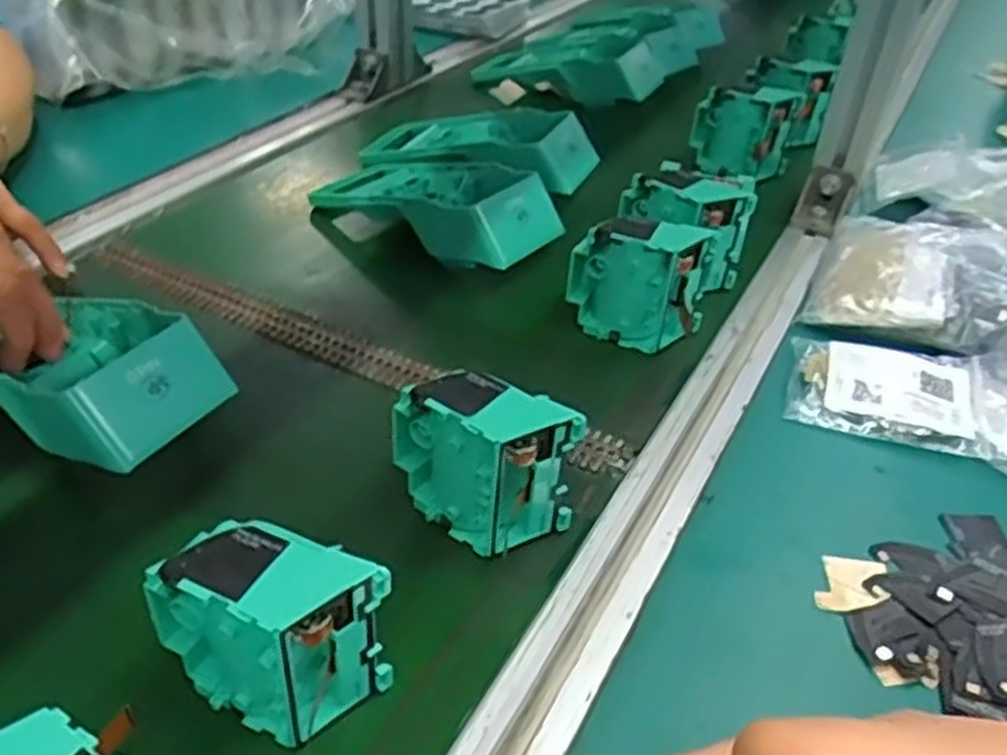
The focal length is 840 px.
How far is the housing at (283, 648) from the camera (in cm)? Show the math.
Edges: (142, 591), (391, 591)
Actual size ~ 9.1 cm
Apparent size = 391 - 142 = 249 px
Depth = focal length * actual size / apparent size = 840 * 9.1 / 249 = 30.7 cm
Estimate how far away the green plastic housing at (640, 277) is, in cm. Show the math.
Edges: (566, 285), (700, 285)
Actual size ~ 8.3 cm
Apparent size = 700 - 566 = 134 px
Depth = focal length * actual size / apparent size = 840 * 8.3 / 134 = 52.0 cm
